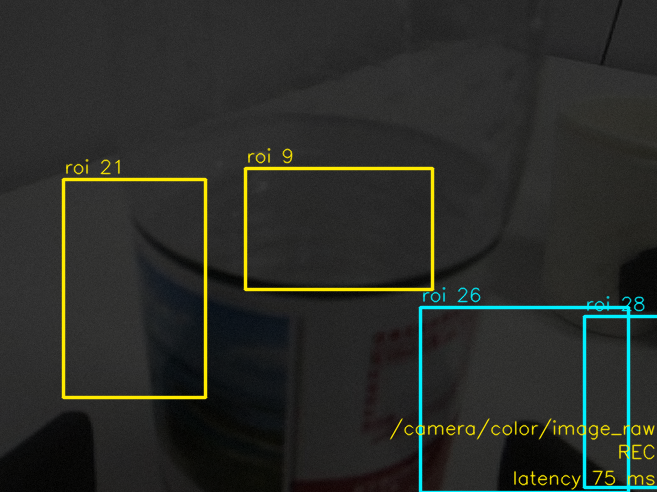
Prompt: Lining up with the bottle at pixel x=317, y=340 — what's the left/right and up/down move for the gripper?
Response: Right by 0.1 in, up by 1.4 in

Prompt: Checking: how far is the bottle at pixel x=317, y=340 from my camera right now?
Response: About 3.3 in

